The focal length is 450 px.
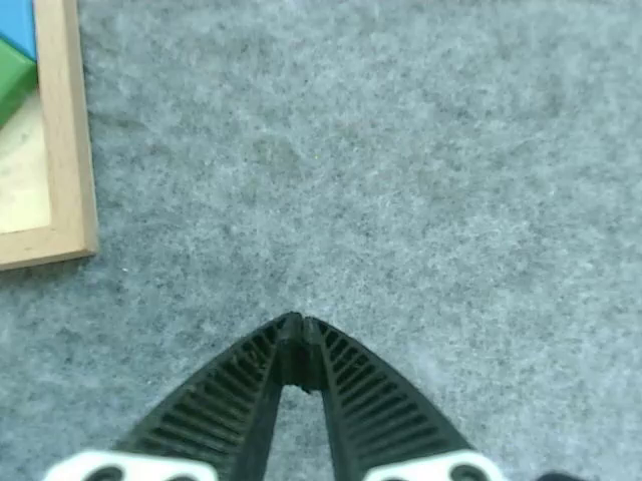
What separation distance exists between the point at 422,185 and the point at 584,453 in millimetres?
90

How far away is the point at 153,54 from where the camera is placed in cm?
14.7

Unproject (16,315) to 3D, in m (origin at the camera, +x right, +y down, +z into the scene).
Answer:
(-0.094, 0.022, 0.135)

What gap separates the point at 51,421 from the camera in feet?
0.427

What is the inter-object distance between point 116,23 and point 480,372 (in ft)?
0.524

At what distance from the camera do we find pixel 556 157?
0.465 ft

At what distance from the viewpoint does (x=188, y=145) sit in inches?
5.59

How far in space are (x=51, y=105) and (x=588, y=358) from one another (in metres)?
0.176

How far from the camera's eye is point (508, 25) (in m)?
0.148

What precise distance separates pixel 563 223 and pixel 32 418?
0.167 m

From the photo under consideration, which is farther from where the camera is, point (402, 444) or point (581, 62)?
point (581, 62)

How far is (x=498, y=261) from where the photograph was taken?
0.137m

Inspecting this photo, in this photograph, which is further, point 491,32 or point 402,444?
point 491,32

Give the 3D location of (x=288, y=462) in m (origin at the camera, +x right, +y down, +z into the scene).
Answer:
(-0.013, 0.063, 0.129)

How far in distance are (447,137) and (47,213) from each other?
12.4 centimetres

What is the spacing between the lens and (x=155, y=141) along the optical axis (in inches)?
5.61

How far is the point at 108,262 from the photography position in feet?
0.451

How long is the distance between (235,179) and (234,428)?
0.257ft

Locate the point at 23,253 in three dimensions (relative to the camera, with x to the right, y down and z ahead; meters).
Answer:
(-0.089, 0.003, 0.131)

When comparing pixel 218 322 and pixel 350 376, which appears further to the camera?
pixel 218 322

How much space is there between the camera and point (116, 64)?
0.147 metres
